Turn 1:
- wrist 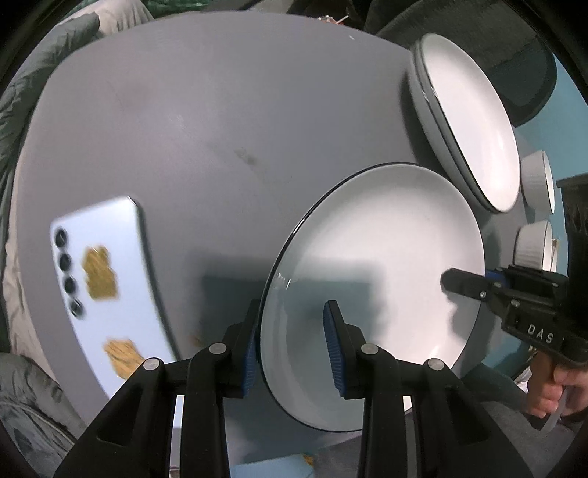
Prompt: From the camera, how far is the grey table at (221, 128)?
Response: ~10.4 cm

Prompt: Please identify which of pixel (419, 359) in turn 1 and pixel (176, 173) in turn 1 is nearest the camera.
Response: pixel (176, 173) in turn 1

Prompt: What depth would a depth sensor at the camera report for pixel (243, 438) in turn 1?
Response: ~12.2 cm

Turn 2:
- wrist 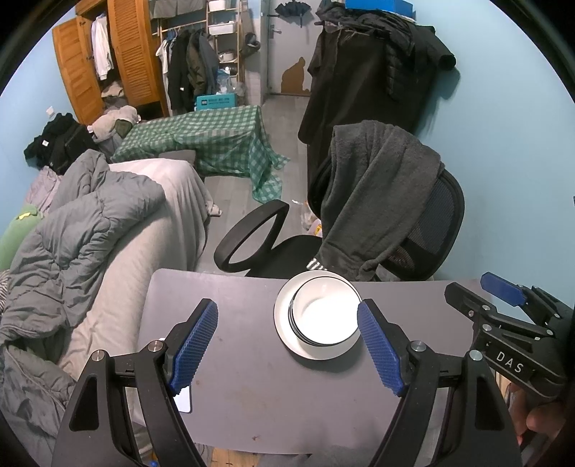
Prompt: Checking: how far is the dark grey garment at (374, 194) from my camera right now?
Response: ~52.0 cm

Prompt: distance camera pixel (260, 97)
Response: ~194.2 cm

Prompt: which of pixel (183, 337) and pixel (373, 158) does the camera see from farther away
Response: pixel (373, 158)

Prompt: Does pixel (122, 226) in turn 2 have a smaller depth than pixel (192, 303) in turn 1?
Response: no

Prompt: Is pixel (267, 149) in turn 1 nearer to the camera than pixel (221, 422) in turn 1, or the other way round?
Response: pixel (221, 422) in turn 1

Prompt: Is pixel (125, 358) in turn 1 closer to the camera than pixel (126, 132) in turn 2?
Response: yes

